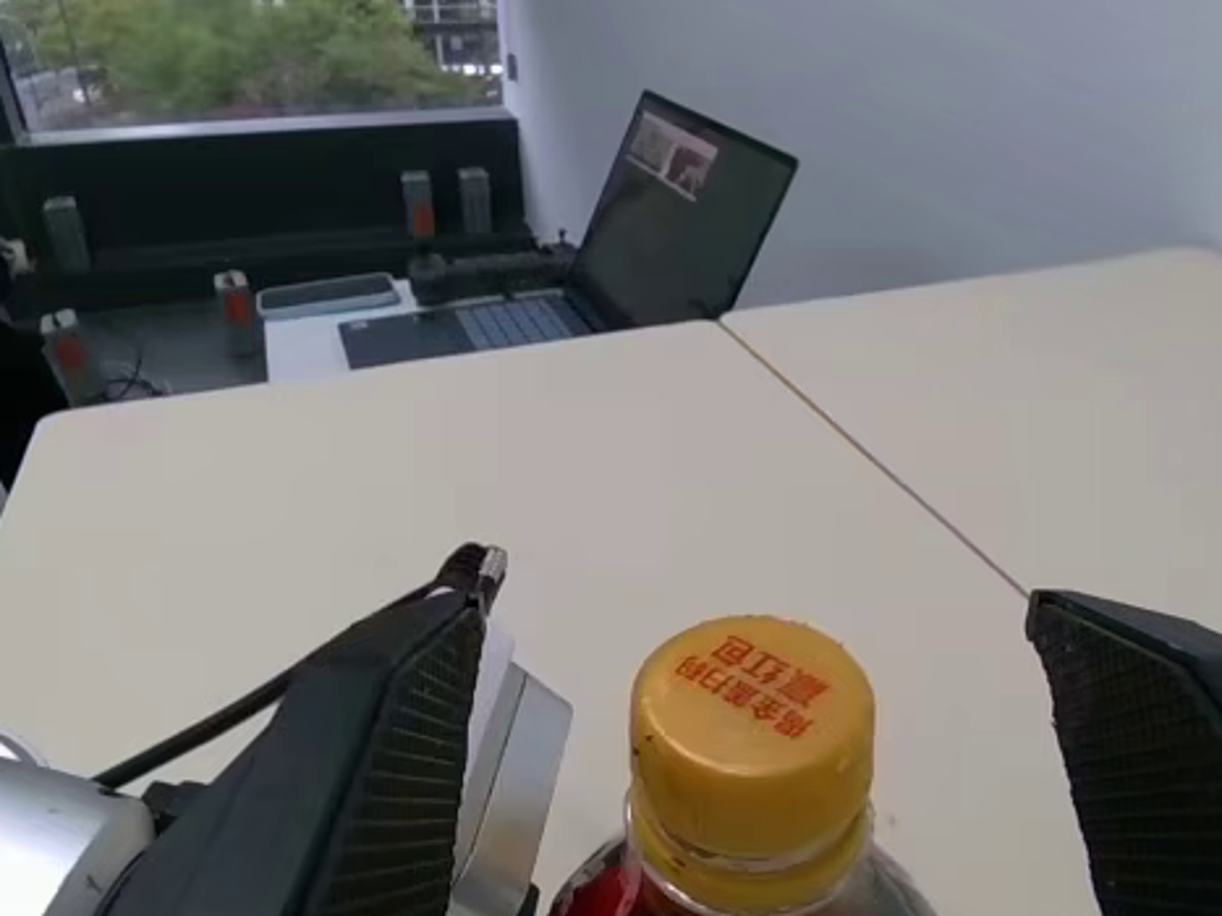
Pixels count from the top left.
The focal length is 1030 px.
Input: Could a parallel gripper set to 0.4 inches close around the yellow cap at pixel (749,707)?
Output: nope
